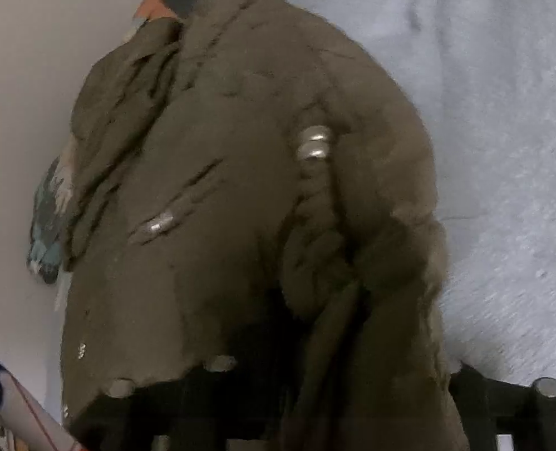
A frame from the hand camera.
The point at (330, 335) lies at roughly 9.0 centimeters from the camera.
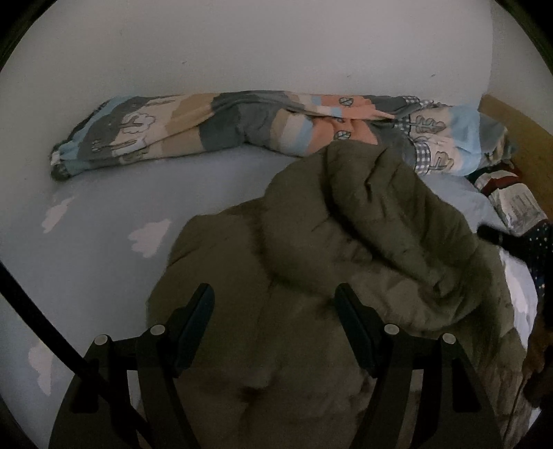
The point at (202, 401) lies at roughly 12.2 centimeters from the camera.
